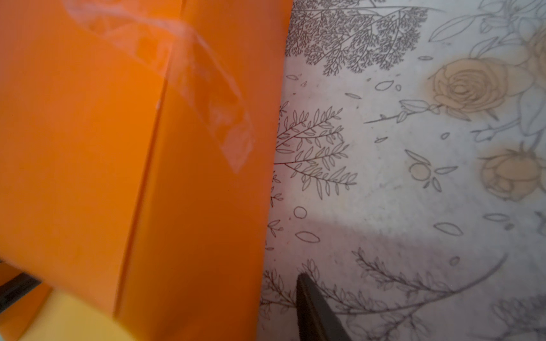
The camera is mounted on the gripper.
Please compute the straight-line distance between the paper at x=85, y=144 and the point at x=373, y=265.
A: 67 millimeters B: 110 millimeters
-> B
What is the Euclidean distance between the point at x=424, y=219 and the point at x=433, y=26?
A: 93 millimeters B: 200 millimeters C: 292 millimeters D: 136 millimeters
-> A
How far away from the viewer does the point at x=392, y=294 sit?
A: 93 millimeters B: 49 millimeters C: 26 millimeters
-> A
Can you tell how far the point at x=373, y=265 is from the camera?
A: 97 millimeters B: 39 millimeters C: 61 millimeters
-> A
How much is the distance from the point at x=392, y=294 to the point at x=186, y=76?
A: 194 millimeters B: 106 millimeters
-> B
